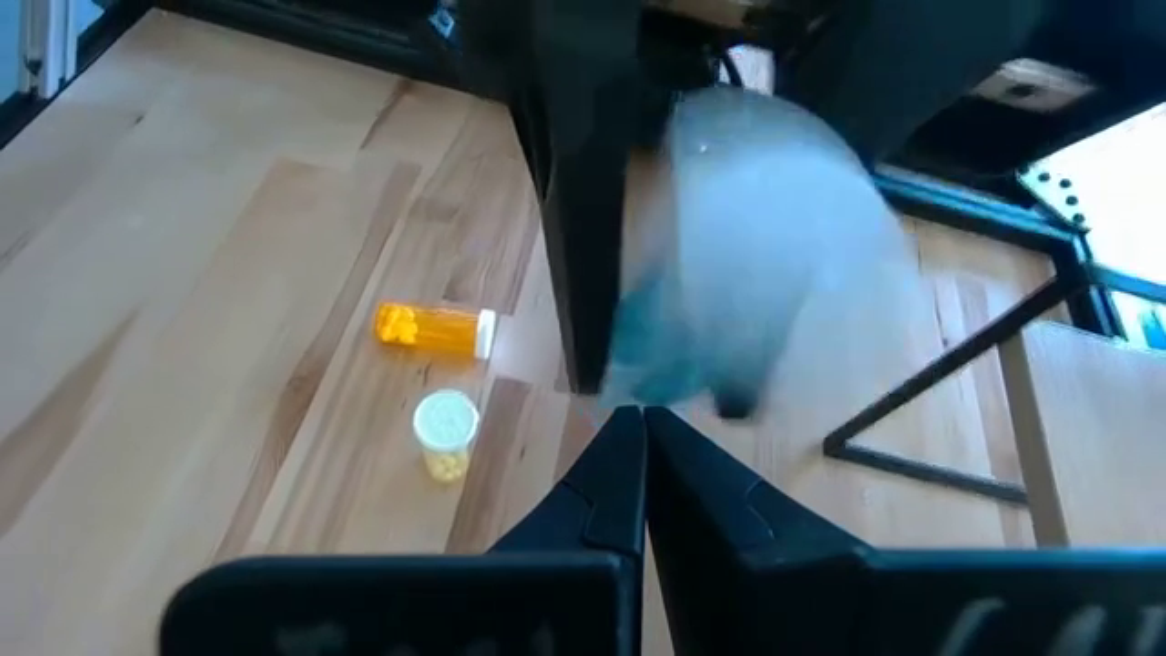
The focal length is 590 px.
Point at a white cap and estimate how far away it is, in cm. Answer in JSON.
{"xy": [447, 418], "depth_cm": 25.3}
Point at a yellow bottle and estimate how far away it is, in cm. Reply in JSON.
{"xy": [434, 328], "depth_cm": 32.5}
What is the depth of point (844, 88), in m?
0.095
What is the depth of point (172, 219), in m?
0.343
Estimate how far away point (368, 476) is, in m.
0.293
